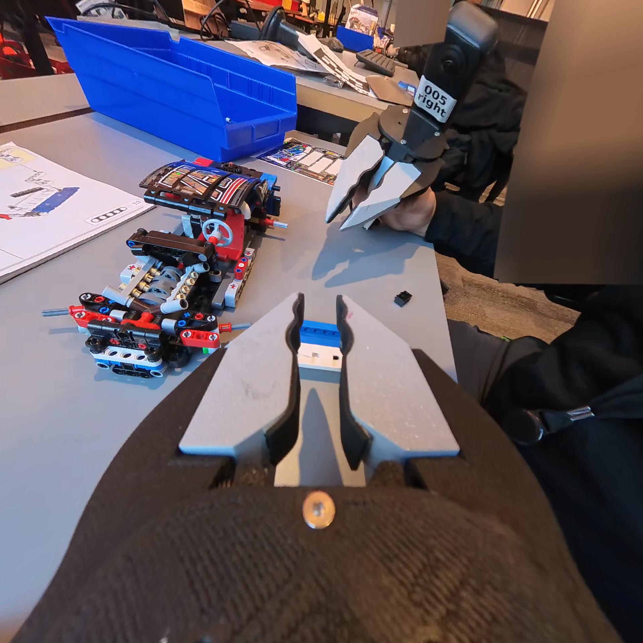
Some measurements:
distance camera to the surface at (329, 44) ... 1191 millimeters.
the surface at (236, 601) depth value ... 40 millimeters.
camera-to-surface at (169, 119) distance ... 397 millimeters.
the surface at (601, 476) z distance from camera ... 190 millimeters.
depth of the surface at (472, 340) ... 411 millimeters.
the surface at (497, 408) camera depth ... 299 millimeters.
